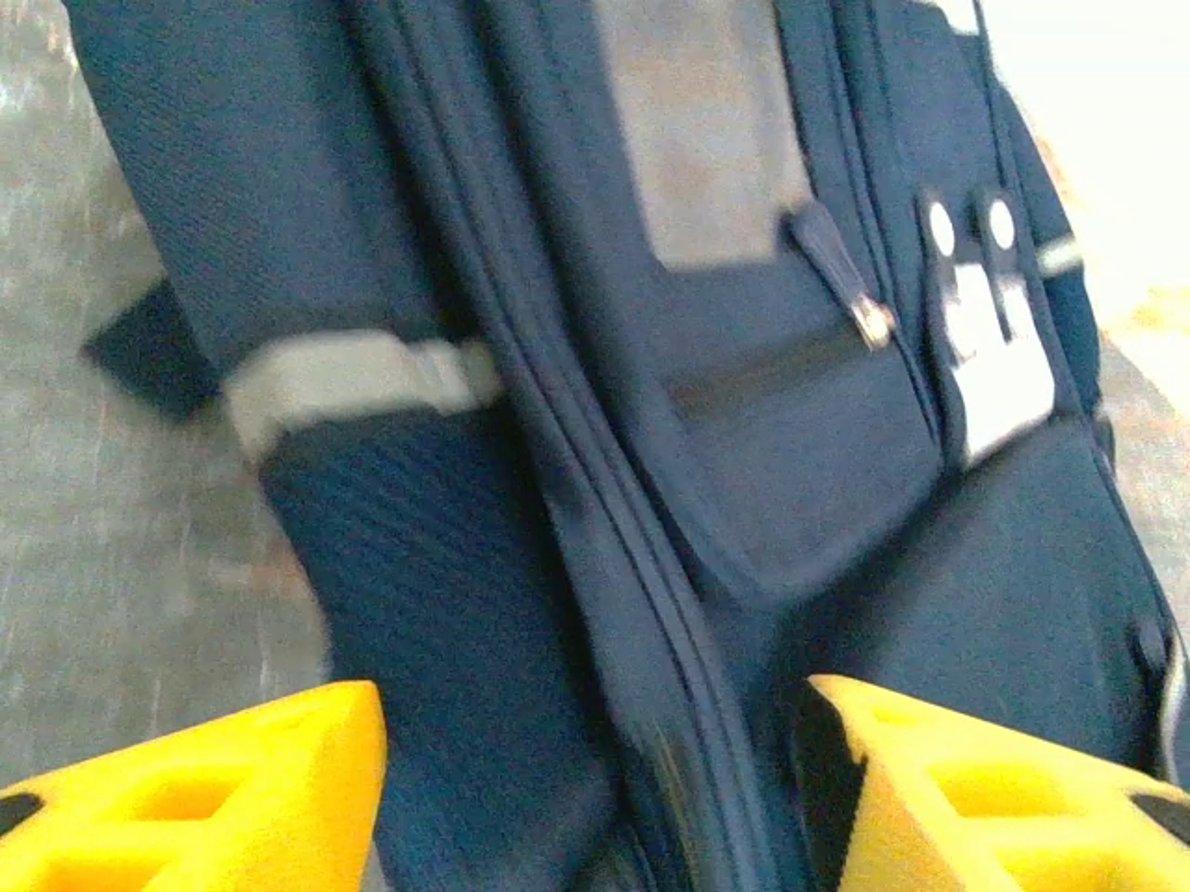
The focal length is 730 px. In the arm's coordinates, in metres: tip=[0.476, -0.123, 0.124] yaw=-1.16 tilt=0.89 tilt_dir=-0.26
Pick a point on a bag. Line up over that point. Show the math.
Bag: pixel (791, 432)
Going straight down, the gripper lands at: (529, 704)
Error right in the image ≈ 0.073 m
Error up in the image ≈ 0.051 m
Image right, in the arm's axes = (cos(yaw), sin(yaw)) = (cos(-1.16), sin(-1.16)) = (0.399, -0.917)
Image up, in the arm's axes = (-sin(yaw), cos(yaw)) = (0.917, 0.399)
Move = error right × image right + error up × image up = 0.073 × (0.399, -0.917) + 0.051 × (0.917, 0.399) = (0.076, -0.047) m
Target = tip + move = (0.476, -0.123) + (0.076, -0.047) = (0.552, -0.170) m
Length of the move = √(0.076² + (-0.047)²) = 0.089 m
Lined up before the move (within 0.02 m)? 0.089 ≥ 0.02, so no
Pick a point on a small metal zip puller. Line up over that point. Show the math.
Small metal zip puller: pixel (811, 227)
Going straight down, the gripper lands at: (529, 704)
Error right in the image ≈ 0.090 m
Error up in the image ≈ 0.107 m
Image right, in the arm's axes = (cos(yaw), sin(yaw)) = (cos(-1.16), sin(-1.16)) = (0.399, -0.917)
Image up, in the arm's axes = (-sin(yaw), cos(yaw)) = (0.917, 0.399)
Move = error right × image right + error up × image up = 0.090 × (0.399, -0.917) + 0.107 × (0.917, 0.399) = (0.134, -0.040) m
Target = tip + move = (0.476, -0.123) + (0.134, -0.040) = (0.610, -0.163) m
Length of the move = √(0.134² + (-0.040)²) = 0.140 m
Lined up before the move (within 0.02 m)? 0.140 ≥ 0.02, so no
